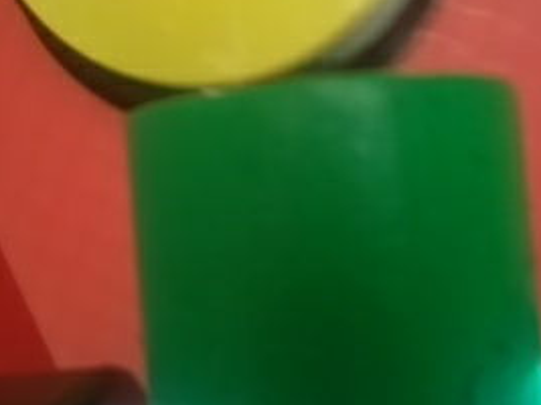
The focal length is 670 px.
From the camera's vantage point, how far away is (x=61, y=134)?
0.459 ft

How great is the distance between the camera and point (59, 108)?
0.139m

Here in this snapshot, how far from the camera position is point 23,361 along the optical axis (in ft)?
0.470

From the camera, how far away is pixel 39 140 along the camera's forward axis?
14.1 cm

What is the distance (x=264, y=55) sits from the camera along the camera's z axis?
0.331ft

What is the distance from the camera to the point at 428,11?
0.127 meters

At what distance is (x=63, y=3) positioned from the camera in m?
0.101

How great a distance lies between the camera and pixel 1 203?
0.144 meters

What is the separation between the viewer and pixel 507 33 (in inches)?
4.98
